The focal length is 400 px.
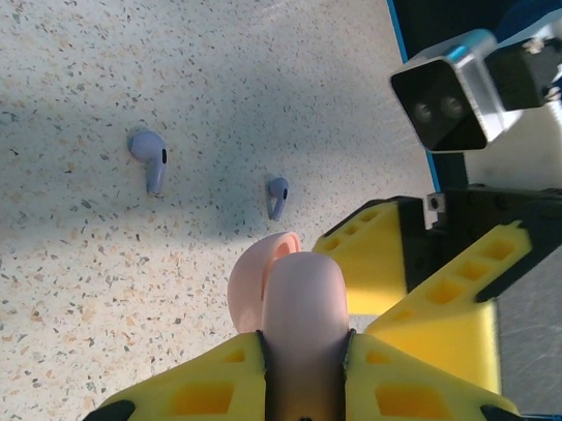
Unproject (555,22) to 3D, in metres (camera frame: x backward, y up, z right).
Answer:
(-0.138, 0.067, 0.098)

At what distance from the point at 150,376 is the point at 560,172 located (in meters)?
0.201

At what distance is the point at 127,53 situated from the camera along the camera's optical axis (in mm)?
225

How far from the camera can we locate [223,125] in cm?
27.4

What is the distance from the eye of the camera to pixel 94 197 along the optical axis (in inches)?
7.56

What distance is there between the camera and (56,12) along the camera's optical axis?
197 mm

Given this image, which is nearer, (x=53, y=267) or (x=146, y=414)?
(x=146, y=414)

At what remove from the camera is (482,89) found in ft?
0.484

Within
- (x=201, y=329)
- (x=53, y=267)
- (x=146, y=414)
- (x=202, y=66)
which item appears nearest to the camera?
(x=146, y=414)

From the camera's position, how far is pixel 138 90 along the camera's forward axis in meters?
0.225

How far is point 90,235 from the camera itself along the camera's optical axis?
0.186 m

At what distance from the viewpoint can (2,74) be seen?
17.2 cm

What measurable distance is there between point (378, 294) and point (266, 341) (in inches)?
4.57

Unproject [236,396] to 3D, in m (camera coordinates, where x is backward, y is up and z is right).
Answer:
(-0.067, -0.031, -0.007)

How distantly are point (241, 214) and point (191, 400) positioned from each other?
7.94 inches

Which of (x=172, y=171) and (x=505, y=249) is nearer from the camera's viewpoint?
(x=505, y=249)

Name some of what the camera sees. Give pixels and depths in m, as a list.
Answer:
- desk (74, 296): 0.175 m
- earbud (152, 160): 0.212 m

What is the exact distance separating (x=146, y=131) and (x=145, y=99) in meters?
0.027
